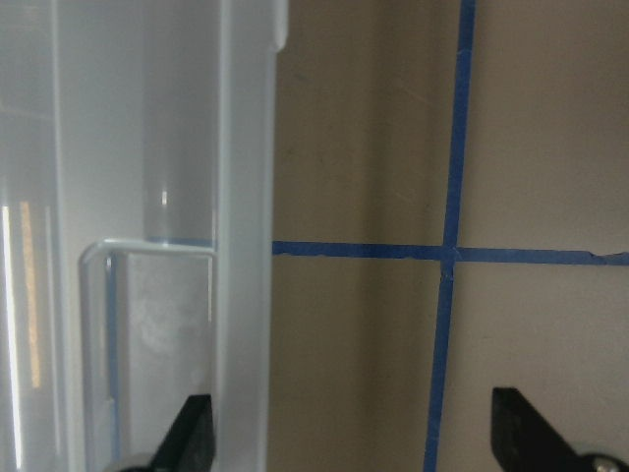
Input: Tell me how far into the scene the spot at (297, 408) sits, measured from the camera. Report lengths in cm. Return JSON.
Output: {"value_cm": 33.3}
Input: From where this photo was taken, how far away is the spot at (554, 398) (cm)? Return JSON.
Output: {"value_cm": 34.0}
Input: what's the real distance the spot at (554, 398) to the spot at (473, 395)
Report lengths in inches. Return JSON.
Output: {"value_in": 2.5}
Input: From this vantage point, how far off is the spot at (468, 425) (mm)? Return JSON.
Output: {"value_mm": 340}
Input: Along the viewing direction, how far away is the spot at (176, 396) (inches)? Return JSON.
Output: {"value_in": 12.3}
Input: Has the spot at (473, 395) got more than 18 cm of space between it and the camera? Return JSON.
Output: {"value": true}
